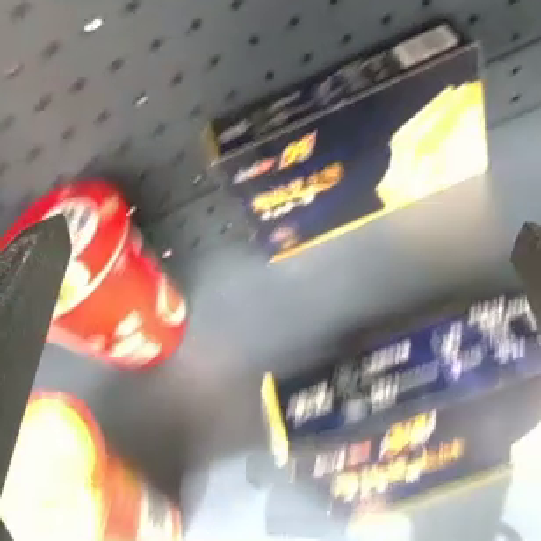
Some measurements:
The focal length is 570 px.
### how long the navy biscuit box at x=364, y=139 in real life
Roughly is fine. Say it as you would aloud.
sixteen centimetres

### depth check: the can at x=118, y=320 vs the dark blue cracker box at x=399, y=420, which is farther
the can

